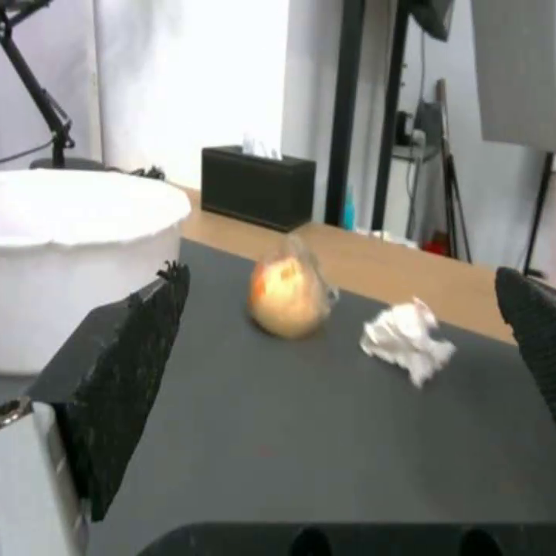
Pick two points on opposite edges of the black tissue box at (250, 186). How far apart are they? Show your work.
Real span ≈ 22.6 cm
Opposite edges: (202, 176), (312, 199)
Apparent span = sqrt((312 - 202)^2 + (199 - 176)^2) = 112 px
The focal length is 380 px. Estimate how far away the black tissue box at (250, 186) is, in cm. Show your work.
Depth = focal length * real span / apparent span = 380 * 22.6 / 112 = 76.7 cm
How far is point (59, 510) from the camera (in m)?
0.062
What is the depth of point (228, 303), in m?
0.452
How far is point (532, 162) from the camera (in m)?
2.518
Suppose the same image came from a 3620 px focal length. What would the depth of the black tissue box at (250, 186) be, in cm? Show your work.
Depth = focal length * real span / apparent span = 3620 * 22.6 / 112 = 730.5 cm
